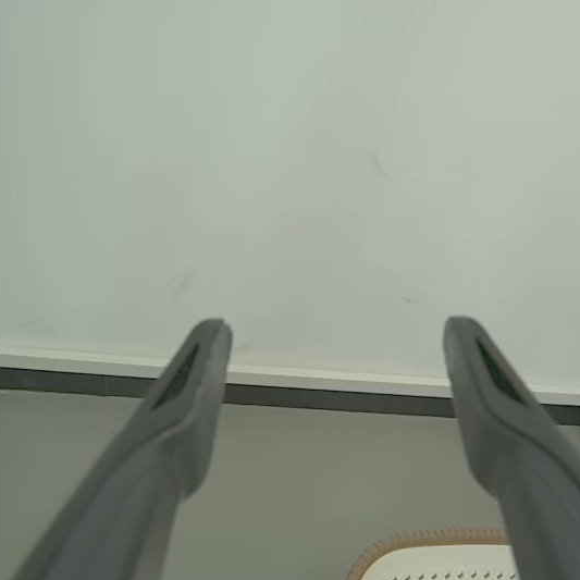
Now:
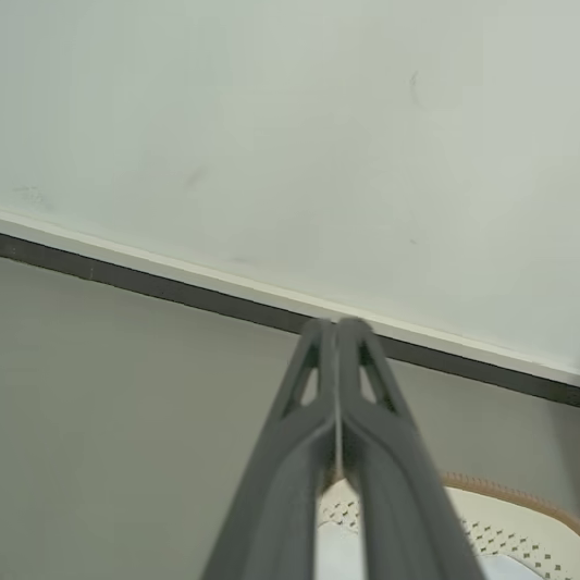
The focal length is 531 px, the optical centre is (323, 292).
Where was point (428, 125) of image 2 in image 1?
[397, 191]
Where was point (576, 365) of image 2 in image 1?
out of view
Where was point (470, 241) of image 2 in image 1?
[463, 288]
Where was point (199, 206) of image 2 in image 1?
[197, 306]
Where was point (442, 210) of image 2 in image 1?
[429, 265]
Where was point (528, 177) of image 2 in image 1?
[504, 219]
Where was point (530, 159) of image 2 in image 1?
[502, 202]
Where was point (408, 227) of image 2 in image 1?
[401, 287]
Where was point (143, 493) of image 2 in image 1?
out of view
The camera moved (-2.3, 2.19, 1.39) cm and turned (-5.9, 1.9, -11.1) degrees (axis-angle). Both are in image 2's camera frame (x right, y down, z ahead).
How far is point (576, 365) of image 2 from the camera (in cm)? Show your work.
Match in image 1: out of view, so can't triangulate
Depth by eye ≈ 79.6 cm
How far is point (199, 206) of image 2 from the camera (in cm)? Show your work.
Match in image 1: (197, 306)
Lens distortion: small
With the camera's turn undone = (197, 306) rotated by (5.9, -1.9, 11.1) degrees = (183, 225)
Parallax in y = 225 - 206 = 19 px
Pixels from centre = 225 - 292 = -67 px
Depth = (focal length · move down - pixels from centre · move ahead) / parallax = (531 · 2.19 - (-67) · 1.39) / 19 = (1162.89 - (-93.13)) / 19 = 1256.02 / 19 = 66.1 cm
